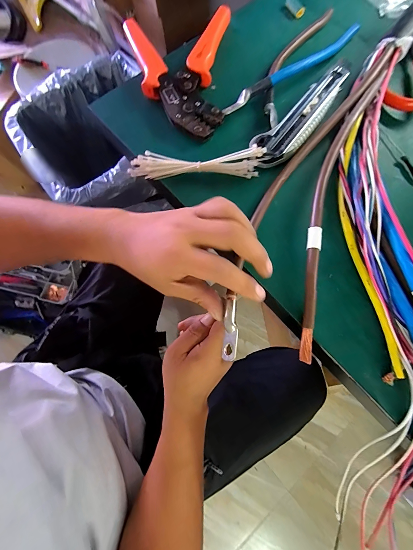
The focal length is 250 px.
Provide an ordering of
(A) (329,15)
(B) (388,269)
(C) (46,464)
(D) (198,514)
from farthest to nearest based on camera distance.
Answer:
(A) (329,15) > (D) (198,514) > (C) (46,464) > (B) (388,269)

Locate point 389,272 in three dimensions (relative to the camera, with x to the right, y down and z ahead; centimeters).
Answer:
(15.6, -0.3, 21.2)

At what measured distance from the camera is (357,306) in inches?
8.86

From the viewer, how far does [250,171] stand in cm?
25.7

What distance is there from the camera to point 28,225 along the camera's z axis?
0.812ft

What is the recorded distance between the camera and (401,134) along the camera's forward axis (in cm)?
27.3

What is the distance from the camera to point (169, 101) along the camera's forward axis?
273 millimetres

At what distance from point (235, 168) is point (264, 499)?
3.627ft

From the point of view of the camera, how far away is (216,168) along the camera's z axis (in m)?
0.256

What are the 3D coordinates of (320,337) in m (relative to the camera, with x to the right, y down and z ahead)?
(0.100, 0.055, 0.221)

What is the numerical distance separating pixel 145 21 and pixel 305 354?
5.161 ft

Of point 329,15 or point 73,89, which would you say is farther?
point 73,89

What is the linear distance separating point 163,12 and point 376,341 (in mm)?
1513

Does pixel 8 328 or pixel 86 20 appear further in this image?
pixel 86 20

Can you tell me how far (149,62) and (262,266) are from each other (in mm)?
276

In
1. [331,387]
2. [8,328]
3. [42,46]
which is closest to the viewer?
[331,387]

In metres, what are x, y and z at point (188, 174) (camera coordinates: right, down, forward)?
(-0.019, -0.105, 0.261)

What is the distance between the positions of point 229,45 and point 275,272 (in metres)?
0.302

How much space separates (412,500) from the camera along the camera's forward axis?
0.744m

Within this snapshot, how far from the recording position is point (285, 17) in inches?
12.74

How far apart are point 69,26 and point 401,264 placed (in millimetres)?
2143

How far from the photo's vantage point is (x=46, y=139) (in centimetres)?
76.9

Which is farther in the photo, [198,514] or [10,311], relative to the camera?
[10,311]
